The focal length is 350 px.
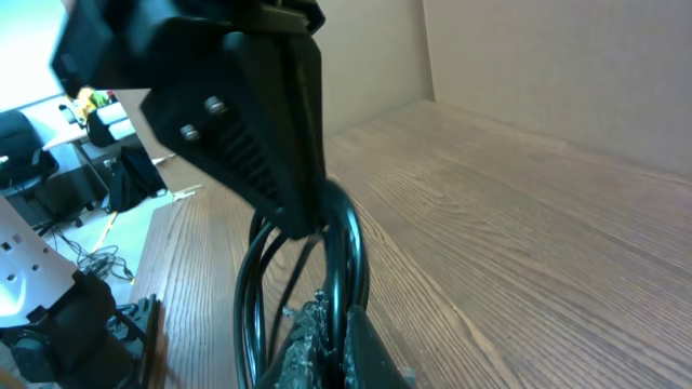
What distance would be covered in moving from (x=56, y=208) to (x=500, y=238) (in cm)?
411.3

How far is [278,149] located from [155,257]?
66.7cm

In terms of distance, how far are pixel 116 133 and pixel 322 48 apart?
0.857m

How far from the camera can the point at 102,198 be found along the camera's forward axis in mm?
3417

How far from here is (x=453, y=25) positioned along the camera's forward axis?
796 millimetres

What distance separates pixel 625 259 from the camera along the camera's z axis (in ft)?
1.273

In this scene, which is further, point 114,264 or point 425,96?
point 114,264

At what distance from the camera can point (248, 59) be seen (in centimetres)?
11.6

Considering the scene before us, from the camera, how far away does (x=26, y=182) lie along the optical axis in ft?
10.047

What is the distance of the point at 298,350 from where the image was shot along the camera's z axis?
0.067 metres

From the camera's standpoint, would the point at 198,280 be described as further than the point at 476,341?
Yes

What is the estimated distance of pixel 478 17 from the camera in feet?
2.348

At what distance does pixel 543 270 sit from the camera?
406mm

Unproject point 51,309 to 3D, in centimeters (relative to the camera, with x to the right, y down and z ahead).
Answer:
(-27.0, 10.8, 32.1)

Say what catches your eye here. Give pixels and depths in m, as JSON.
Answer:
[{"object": "cardboard wall", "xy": [541, 55], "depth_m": 0.609}]

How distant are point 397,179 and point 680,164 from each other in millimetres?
409

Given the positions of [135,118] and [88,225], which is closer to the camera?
[135,118]

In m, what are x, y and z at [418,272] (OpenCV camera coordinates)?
(0.099, 0.104, 0.458)
